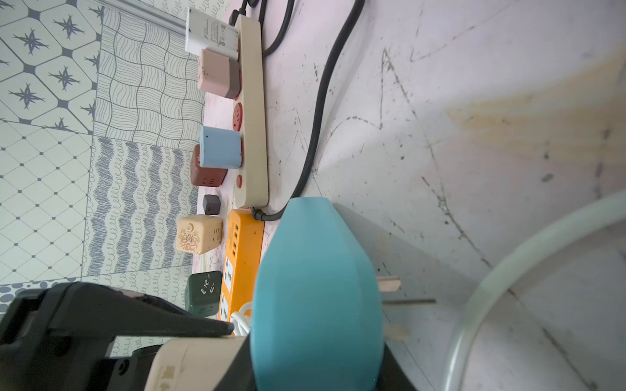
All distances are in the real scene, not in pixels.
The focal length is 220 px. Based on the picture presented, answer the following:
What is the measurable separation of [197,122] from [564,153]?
80.5 cm

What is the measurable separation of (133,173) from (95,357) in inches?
25.54

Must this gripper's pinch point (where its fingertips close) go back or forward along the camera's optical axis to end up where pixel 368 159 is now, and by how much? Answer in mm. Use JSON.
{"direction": "forward", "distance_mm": 57}

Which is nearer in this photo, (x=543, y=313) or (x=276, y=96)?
(x=543, y=313)

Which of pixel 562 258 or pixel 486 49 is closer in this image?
pixel 562 258

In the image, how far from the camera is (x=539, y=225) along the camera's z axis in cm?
8.3

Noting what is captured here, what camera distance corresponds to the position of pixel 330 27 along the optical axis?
0.20 meters

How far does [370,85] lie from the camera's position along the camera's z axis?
0.505 ft

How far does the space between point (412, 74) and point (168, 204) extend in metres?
0.76

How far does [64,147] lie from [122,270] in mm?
336

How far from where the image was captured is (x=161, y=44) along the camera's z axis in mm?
639

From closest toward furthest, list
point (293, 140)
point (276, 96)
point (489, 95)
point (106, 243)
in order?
point (489, 95) → point (293, 140) → point (276, 96) → point (106, 243)

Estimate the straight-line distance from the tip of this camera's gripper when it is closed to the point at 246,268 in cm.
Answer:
20.2

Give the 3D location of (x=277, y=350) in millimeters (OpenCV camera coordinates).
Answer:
(-8, 36, 54)

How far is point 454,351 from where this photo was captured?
0.10m

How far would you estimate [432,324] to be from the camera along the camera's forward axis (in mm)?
112

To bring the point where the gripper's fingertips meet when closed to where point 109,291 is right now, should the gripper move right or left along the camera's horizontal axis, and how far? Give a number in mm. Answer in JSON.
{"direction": "left", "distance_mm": 107}

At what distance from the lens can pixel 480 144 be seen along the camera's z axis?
0.10 metres

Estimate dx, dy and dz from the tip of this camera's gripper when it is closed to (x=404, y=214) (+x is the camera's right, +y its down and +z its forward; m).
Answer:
(0.055, -0.038, 0.032)

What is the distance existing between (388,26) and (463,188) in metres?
0.11

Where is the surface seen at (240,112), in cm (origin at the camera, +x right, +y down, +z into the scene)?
(-8.8, -9.3, 27.6)

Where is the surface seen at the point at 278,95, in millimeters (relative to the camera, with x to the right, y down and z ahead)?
(-39, -110, 270)

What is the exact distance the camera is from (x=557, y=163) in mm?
80

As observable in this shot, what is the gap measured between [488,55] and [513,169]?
0.05 metres

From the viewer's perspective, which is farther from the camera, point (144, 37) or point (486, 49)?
point (144, 37)

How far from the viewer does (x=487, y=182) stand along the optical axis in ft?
0.32

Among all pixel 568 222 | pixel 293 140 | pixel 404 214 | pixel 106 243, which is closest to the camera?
pixel 568 222
